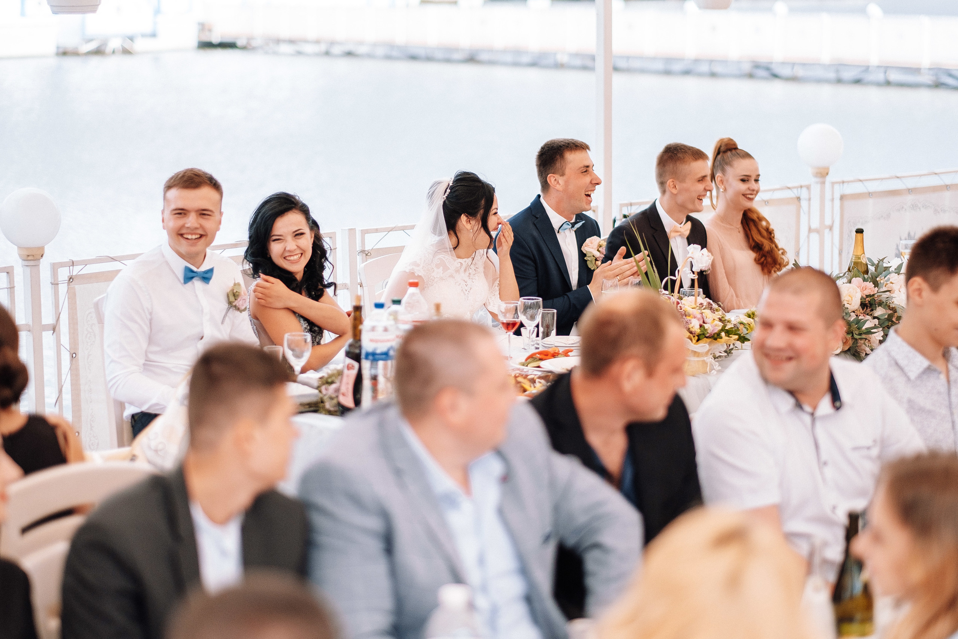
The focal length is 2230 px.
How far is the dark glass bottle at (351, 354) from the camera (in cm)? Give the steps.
Opposite edges: (356, 297), (351, 409)
True size: about 30.9 cm
Size in the image = sqrt((356 - 351)^2 + (409 - 297)^2) = 112 px
Distance = focal length * true size / size in the image = 2230 * 30.9 / 112 = 615.2 cm
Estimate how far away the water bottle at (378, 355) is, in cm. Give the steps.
Opposite edges: (377, 301), (377, 401)
True size: about 27.2 cm
Size in the image = 401 - 301 = 100 px
Distance = focal length * true size / size in the image = 2230 * 27.2 / 100 = 606.6 cm
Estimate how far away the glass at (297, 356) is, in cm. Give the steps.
Opposite edges: (297, 332), (297, 375)
True size: about 12.0 cm
Size in the image = 375 - 332 = 43 px
Distance = focal length * true size / size in the image = 2230 * 12.0 / 43 = 622.3 cm
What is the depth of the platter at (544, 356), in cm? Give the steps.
Opposite edges: (519, 365), (572, 348)
True size: about 15.9 cm
Size in the image = sqrt((572 - 519)^2 + (365 - 348)^2) = 56 px
Distance = focal length * true size / size in the image = 2230 * 15.9 / 56 = 633.2 cm
